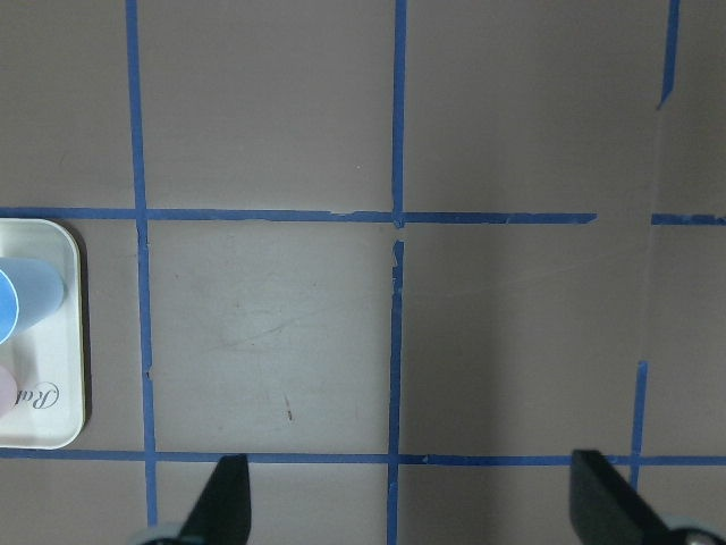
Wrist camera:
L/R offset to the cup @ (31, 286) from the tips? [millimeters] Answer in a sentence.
The arm's lateral step to align the jaws with the cup @ (31, 286) is 295 mm left.
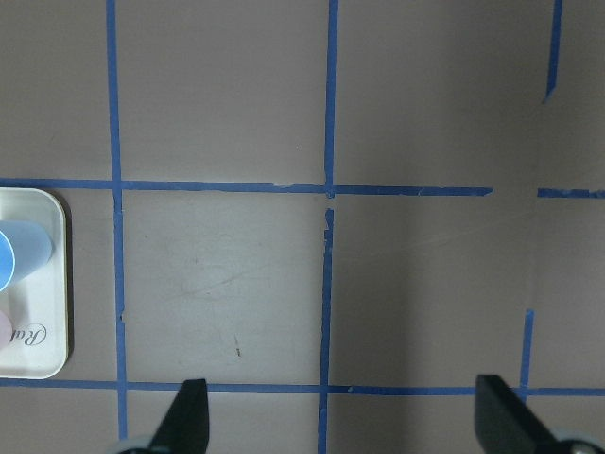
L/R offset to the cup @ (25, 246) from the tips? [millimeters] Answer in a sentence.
The arm's lateral step to align the jaws with the cup @ (25, 246) is 297 mm left.
